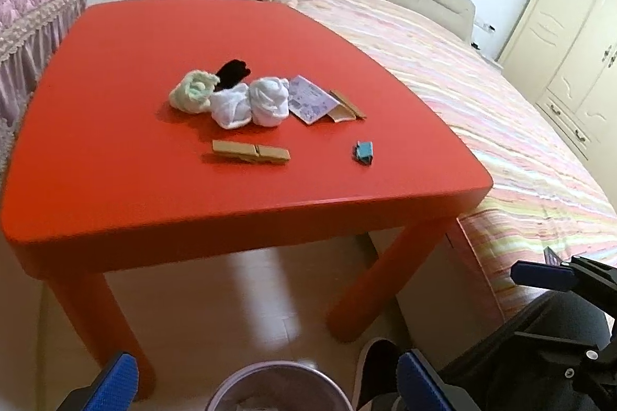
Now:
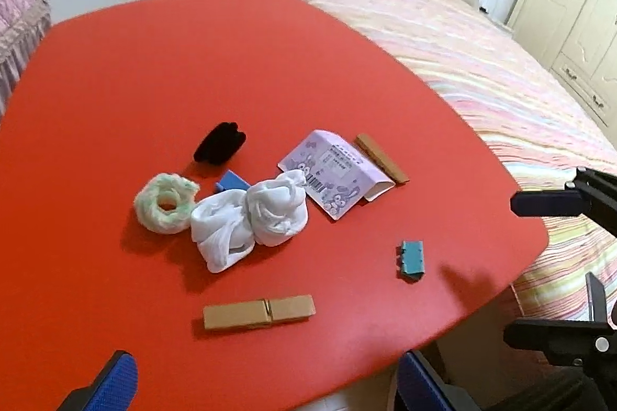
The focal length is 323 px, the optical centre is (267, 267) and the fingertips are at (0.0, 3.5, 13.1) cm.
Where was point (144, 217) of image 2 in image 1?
[177, 98]
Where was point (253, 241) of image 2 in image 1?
[251, 115]
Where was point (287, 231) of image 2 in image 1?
[274, 113]
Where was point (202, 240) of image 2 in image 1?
[216, 108]
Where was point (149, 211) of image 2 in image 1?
[183, 90]
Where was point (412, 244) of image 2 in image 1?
[364, 143]
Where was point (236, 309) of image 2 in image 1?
[235, 145]
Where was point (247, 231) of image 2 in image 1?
[248, 106]
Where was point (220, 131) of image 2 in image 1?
[232, 65]
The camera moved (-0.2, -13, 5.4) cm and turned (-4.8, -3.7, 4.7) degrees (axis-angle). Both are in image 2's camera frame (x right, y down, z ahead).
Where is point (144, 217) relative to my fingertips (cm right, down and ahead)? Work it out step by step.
Same point in image 1: (177, 98)
Lens distortion: too large to triangulate
Depth ≈ 17.7 cm
Right of the camera ≈ -7.2 cm
Down from the camera ≈ -3.0 cm
Offset = (right, down, depth) − fingertips = (-7.2, -3.0, 17.7) − (0.0, 3.5, 13.1) = (-7.2, -6.5, 4.6) cm
Between the fingers? no
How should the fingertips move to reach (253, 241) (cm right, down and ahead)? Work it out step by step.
Same point in image 1: (251, 115)
Lens distortion: too large to triangulate
Depth ≈ 17.9 cm
Right of the camera = (x − centre x) × depth / focal length = (253 − 267) × 17.9 / 323 = -0.8 cm
Down from the camera = (y − centre y) × depth / focal length = (241 − 267) × 17.9 / 323 = -1.4 cm
Offset = (right, down, depth) − fingertips = (-0.8, -1.4, 17.9) − (0.0, 3.5, 13.1) = (-0.8, -4.9, 4.8) cm
Between the fingers? no
